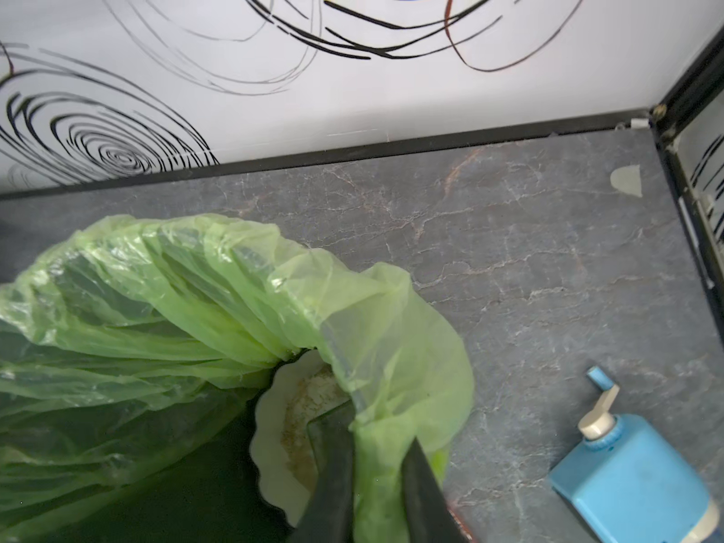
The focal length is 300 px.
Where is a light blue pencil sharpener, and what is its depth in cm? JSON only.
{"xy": [640, 496], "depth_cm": 20.8}
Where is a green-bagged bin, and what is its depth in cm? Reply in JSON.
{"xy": [111, 357], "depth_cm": 15.3}
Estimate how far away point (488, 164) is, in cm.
37.3
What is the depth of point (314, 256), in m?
0.114
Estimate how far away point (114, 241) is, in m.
0.119
